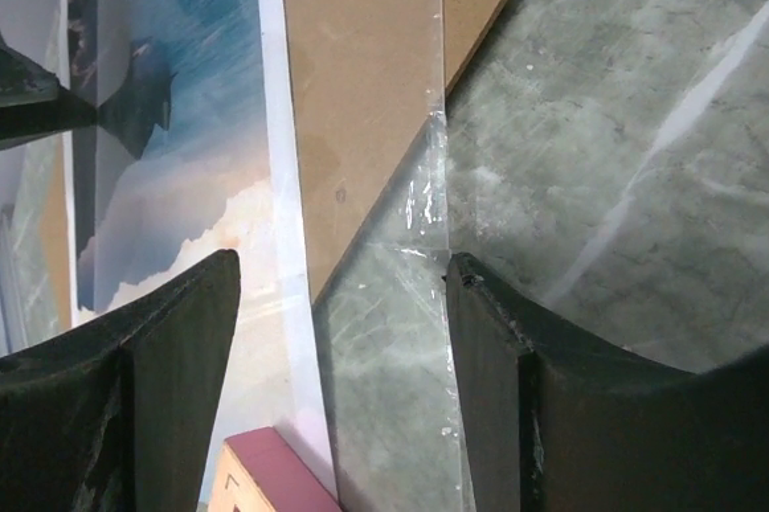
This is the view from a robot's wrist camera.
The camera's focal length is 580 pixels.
Would moving the gripper 210mm in its pointing direction leave it still before the paper @ [184, 180]? Return a boolean. Answer: false
On which side, left or right, of the fingers is the paper @ [184, 180]? Tell me briefly. Answer: Left for the paper @ [184, 180].
